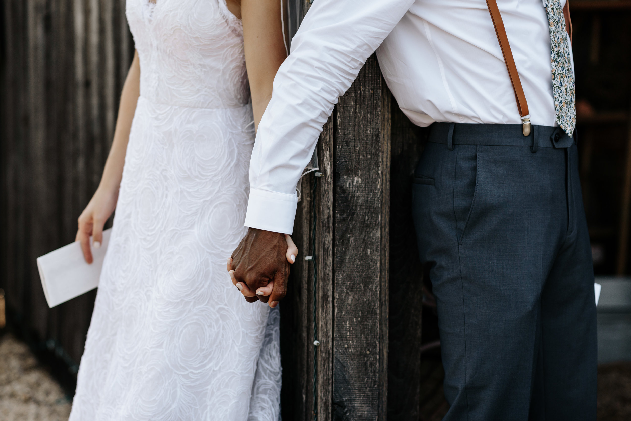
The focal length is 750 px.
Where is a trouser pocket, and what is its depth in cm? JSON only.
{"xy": [464, 186], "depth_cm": 150.9}
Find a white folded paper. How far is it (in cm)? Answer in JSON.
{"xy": [71, 271], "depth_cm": 183.1}
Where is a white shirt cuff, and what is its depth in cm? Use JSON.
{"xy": [271, 211], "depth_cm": 143.8}
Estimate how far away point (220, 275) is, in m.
1.635
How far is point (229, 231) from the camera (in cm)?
163.8
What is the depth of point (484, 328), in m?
1.506
